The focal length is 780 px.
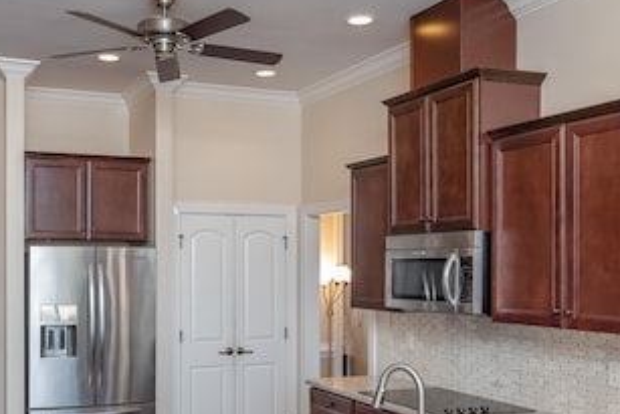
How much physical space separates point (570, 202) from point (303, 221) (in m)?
3.16

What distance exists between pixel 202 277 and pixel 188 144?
40.8 inches

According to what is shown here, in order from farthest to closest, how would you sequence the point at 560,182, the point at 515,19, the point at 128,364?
the point at 128,364 > the point at 515,19 > the point at 560,182

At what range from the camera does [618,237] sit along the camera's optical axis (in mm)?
3195

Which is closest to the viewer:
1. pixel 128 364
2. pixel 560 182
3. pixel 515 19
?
pixel 560 182

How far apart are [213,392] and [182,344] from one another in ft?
1.50

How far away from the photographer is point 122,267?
545 cm

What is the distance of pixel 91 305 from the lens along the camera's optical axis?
5.32 m

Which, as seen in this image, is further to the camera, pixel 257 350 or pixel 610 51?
pixel 257 350

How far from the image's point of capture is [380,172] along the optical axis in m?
4.57

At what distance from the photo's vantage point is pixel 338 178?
5.85 metres

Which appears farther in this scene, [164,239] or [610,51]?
[164,239]

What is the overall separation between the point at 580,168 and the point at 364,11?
1595 mm

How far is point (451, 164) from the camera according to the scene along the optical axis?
3.88 meters

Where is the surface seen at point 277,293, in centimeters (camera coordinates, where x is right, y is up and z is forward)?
(-27, -70, 626)

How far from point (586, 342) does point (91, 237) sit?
3.37m

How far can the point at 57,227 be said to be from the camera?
17.8 feet

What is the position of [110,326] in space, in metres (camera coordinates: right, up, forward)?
(-1.42, -0.85, 5.36)

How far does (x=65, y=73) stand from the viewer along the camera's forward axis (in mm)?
5570

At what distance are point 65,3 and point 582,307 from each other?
9.51 ft

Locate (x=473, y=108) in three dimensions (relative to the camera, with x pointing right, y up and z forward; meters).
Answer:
(0.74, 0.45, 3.81)

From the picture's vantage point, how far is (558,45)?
4010mm

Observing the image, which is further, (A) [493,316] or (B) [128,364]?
(B) [128,364]
